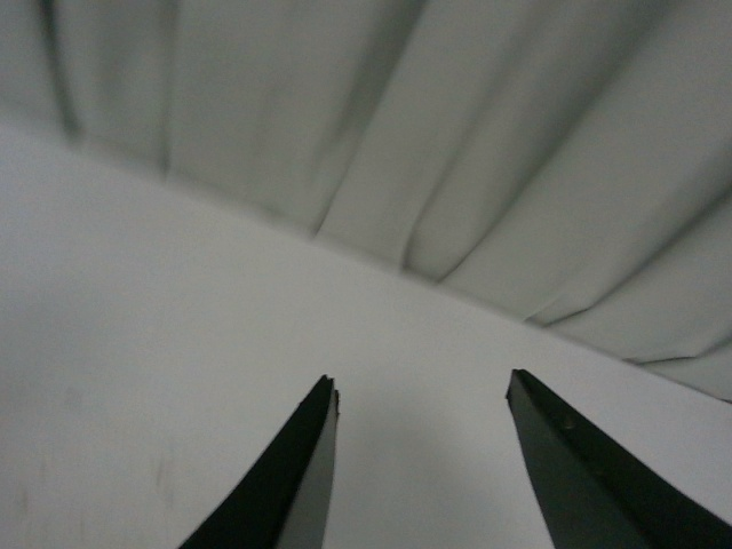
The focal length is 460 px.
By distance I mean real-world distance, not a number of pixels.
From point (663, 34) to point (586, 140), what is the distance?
0.070 m

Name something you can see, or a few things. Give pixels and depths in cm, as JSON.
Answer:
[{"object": "pale curtain", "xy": [378, 127], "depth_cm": 32.2}]

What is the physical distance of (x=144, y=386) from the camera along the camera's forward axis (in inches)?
10.30

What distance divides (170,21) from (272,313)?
212mm

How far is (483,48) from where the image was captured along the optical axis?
0.263m

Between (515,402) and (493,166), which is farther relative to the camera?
(493,166)

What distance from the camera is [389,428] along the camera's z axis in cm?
31.0

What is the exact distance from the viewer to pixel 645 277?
371mm

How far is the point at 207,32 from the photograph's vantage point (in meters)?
0.303

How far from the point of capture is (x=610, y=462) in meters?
0.068

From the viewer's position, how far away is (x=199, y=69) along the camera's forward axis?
1.077 feet

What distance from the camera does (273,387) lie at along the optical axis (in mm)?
294

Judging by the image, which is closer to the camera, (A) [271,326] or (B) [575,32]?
(B) [575,32]

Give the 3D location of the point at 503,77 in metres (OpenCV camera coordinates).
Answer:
(0.084, -0.124, 0.277)

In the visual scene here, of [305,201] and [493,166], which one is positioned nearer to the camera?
[493,166]

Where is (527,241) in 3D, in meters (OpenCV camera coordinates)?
(0.130, -0.031, 0.365)

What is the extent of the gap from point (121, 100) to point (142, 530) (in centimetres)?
32.5

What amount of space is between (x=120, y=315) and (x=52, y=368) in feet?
0.158
